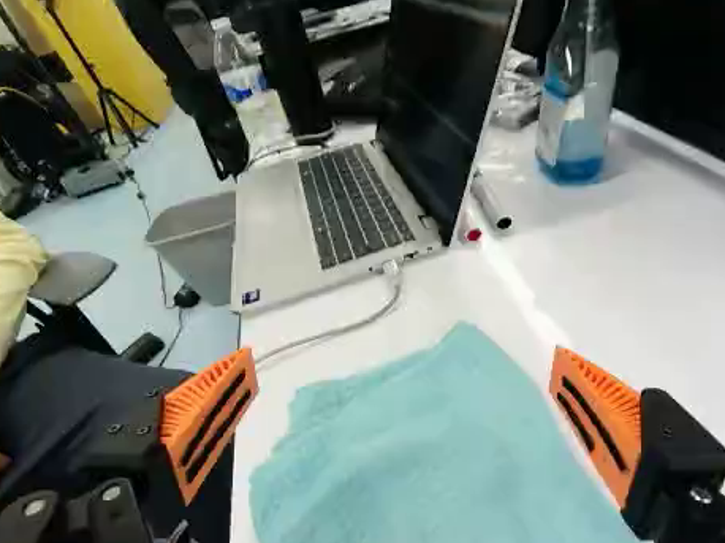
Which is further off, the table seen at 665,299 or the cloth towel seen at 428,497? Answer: The table
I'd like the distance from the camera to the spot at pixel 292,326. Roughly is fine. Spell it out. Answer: Thirty-six centimetres
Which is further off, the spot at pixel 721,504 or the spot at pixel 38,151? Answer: The spot at pixel 38,151
